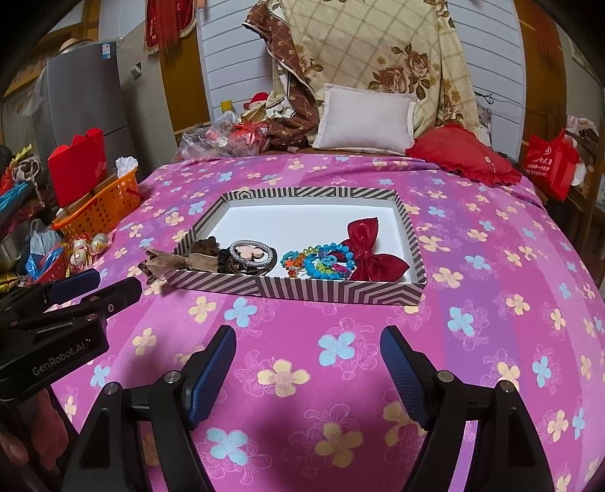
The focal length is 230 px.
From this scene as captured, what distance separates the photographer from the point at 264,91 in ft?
3.14

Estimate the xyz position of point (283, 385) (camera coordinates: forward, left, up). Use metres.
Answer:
(0.193, 0.019, -0.106)

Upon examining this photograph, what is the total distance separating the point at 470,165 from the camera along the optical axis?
524mm

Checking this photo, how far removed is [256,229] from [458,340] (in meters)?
0.34

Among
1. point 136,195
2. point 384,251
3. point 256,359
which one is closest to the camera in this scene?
point 256,359

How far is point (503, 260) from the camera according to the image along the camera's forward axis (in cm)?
27.6

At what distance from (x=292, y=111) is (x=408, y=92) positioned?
549 millimetres

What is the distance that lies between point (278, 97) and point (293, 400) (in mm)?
1171

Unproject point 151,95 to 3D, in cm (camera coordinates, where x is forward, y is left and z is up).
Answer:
(104.2, 109.1, 123.2)

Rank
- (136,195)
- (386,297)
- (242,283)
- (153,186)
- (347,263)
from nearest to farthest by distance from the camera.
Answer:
1. (386,297)
2. (242,283)
3. (347,263)
4. (136,195)
5. (153,186)

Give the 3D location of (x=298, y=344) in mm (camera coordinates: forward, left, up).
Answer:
(224, 7, -75)

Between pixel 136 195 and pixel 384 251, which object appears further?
pixel 136 195

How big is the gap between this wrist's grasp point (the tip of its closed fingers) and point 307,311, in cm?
12.5

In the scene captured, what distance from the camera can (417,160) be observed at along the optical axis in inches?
23.18

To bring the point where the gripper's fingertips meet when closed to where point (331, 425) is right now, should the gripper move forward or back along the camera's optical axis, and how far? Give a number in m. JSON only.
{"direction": "forward", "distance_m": 0.032}

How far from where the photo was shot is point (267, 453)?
5.74 inches

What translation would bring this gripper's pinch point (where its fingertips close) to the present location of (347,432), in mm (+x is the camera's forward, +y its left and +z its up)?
(26, -34, -98)

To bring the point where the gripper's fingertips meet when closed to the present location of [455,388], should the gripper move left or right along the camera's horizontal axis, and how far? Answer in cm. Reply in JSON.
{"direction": "right", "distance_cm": 5.4}

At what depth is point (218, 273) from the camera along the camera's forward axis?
0.28 metres

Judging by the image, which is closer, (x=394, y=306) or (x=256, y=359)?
(x=256, y=359)

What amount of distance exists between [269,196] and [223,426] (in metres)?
0.38

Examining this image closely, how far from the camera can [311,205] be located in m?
0.42

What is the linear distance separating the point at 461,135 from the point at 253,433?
97.8cm

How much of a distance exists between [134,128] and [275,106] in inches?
50.98

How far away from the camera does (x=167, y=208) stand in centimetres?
52.4

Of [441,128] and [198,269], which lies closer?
[198,269]

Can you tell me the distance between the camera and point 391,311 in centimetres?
24.2
